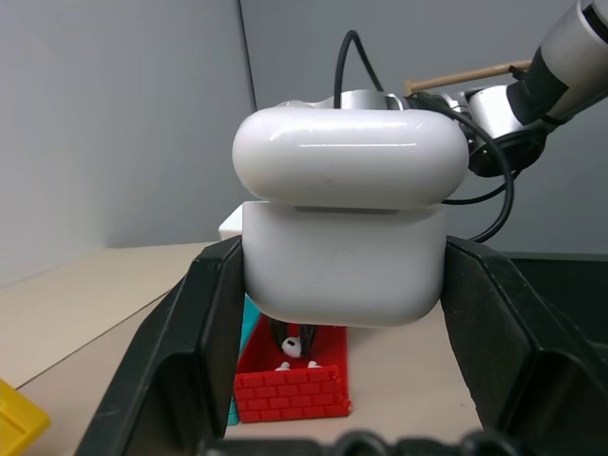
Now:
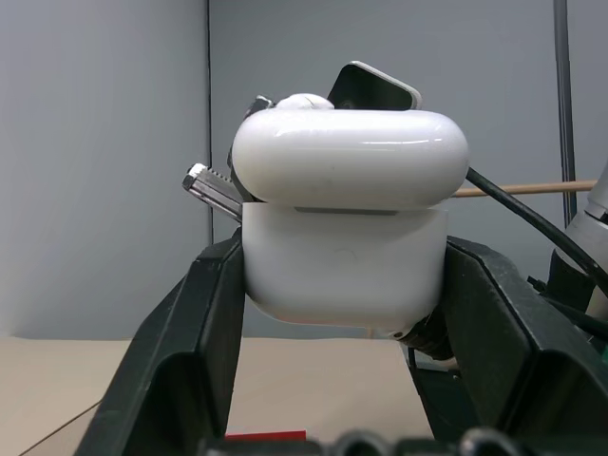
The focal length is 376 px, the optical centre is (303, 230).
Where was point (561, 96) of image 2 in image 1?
out of view
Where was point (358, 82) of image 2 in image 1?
moved
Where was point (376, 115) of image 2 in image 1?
on the gripper
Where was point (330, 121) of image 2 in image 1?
on the gripper
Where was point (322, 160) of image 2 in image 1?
moved
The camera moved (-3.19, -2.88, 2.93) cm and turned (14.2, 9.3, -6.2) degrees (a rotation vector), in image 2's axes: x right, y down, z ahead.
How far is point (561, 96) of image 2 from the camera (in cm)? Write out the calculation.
Same point in image 1: out of view, so can't triangulate
Estimated depth ≈ 101.4 cm
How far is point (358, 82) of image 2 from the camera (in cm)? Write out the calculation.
Same point in image 1: it moved, so can't triangulate
Estimated depth ≈ 18.2 cm
